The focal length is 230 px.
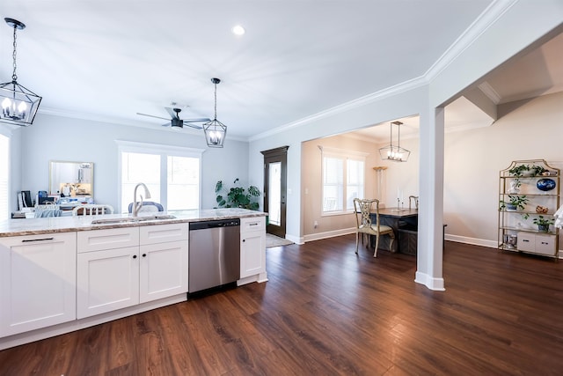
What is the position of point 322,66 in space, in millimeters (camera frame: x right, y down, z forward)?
(513, -1523, 2926)

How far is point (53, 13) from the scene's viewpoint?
2.03 meters

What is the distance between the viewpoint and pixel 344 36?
2.35 metres

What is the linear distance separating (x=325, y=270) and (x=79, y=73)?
4.50 metres

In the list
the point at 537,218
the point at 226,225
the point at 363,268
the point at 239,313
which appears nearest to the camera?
the point at 239,313

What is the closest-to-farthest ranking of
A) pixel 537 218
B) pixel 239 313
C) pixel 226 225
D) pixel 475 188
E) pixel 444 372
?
pixel 444 372
pixel 239 313
pixel 226 225
pixel 537 218
pixel 475 188

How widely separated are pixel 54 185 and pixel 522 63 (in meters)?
8.06

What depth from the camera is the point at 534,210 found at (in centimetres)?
454

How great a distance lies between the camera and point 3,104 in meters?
2.10

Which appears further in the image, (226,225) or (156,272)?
(226,225)

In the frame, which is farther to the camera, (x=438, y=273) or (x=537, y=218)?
(x=537, y=218)

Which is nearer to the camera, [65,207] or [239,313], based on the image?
[239,313]

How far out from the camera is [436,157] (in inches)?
118

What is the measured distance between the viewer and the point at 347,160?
661cm

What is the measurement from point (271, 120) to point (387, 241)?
3.66 m

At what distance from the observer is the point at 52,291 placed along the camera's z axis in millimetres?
1982

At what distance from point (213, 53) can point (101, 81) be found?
1.98 m

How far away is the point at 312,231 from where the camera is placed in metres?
5.79

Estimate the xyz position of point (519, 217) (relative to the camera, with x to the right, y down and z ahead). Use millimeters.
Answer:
(4831, 607, 4734)

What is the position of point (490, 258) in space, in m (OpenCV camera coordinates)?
(3.84, 1.29, 4.29)

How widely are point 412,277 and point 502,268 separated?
1.72 m

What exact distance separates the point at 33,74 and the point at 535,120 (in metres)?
8.36

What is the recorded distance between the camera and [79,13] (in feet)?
6.68
